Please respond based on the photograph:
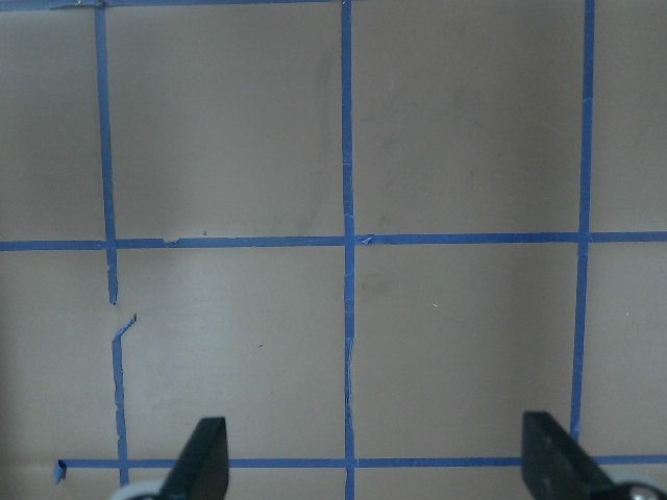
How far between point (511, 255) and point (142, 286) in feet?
1.234

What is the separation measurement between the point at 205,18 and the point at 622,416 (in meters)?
0.583

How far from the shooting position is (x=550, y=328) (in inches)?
19.43

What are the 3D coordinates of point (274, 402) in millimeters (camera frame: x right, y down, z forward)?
(-63, 158, 506)

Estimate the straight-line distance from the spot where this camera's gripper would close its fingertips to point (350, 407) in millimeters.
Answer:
361

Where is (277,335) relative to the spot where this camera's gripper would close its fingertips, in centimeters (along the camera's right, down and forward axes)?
(-7.1, 2.9, 33.9)

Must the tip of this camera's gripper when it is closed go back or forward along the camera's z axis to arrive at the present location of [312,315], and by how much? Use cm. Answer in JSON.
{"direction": "forward", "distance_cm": 33.6}

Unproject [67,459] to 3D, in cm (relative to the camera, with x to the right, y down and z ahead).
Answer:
(-28.7, 22.4, 51.6)

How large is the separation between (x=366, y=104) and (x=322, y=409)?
0.314 meters

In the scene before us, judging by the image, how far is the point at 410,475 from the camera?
0.512 metres

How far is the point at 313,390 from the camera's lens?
0.504 meters

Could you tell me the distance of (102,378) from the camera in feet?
1.661

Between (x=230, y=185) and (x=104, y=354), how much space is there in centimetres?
22.1

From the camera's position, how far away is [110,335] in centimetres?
50.2

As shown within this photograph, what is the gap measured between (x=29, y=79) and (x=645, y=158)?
613 mm

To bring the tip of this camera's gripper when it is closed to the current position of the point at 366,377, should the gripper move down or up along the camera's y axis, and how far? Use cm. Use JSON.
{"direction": "down", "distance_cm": 7.3}

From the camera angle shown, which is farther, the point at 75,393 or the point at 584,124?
the point at 75,393

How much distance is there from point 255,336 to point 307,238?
116 millimetres

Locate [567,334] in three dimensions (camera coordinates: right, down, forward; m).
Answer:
(0.238, 0.085, 0.494)

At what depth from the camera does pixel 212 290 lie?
0.495 metres

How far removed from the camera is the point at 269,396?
1.658ft

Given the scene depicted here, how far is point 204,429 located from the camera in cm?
13.6

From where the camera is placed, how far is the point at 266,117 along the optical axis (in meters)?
0.477
